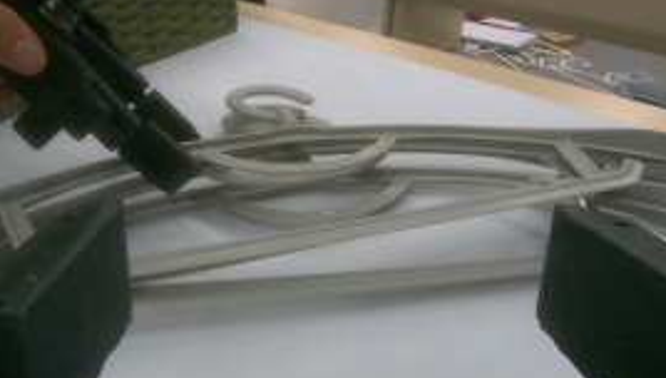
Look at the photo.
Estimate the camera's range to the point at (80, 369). About 7.8 cm.
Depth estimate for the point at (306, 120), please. About 40.8 cm.
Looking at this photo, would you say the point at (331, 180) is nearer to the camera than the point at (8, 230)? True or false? False.
